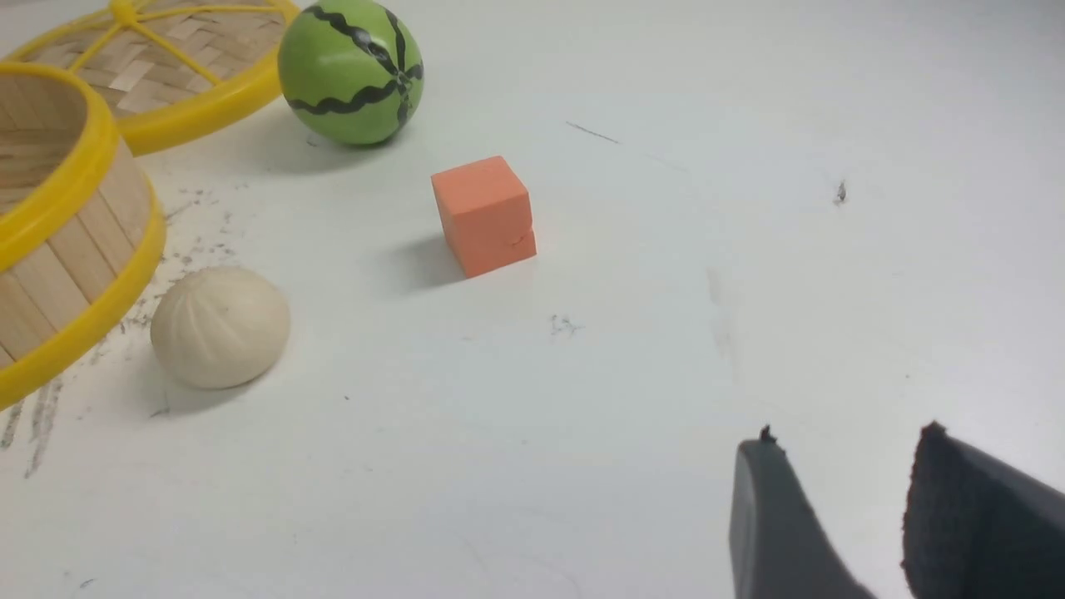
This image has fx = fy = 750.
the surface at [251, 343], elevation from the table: 2.3 cm
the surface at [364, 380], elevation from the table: 0.0 cm
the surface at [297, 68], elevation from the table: 5.7 cm
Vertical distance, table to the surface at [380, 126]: 2.0 cm
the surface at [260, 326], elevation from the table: 2.6 cm
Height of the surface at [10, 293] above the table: 4.3 cm
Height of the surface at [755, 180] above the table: 0.0 cm
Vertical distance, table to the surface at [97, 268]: 2.6 cm
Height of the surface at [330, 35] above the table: 6.9 cm
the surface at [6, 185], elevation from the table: 2.8 cm
